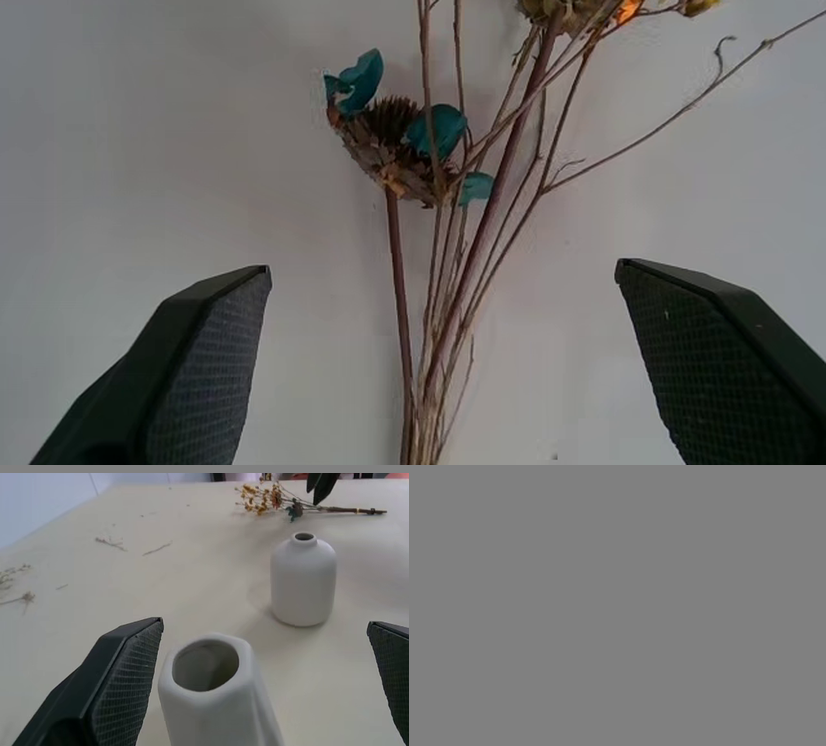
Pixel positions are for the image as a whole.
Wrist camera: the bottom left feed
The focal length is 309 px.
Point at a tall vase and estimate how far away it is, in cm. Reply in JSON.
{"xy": [221, 725], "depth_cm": 13.1}
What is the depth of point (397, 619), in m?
0.325
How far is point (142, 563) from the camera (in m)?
0.462
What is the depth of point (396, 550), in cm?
44.1
